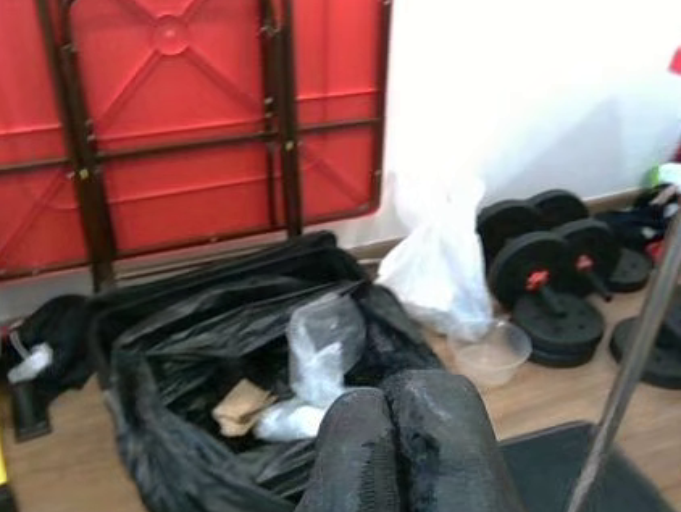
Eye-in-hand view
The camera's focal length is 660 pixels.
What distance separates the surface at (x=294, y=67) from the camera?
Answer:
1.194m
Tell me how far into the scene the surface at (x=212, y=88) sits, measured from the camera.
Answer:
1.163m
How far is the surface at (x=278, y=314) from the surface at (x=189, y=327)?
Answer:
0.133m
What's the depth to the surface at (x=113, y=36)?
Answer:
1.065m
Tell me how far it is between the surface at (x=294, y=67) and the surface at (x=120, y=78).
Answer:
0.300m
What's the as-the-crow-flies distance from the surface at (x=102, y=25) to the surface at (x=212, y=88)?
Answer:
0.199m
How much distance separates the camera from the surface at (x=102, y=25)?
Answer:
1.051m
Tell me the distance from the camera to the surface at (x=120, y=78).
Answer:
1.096m
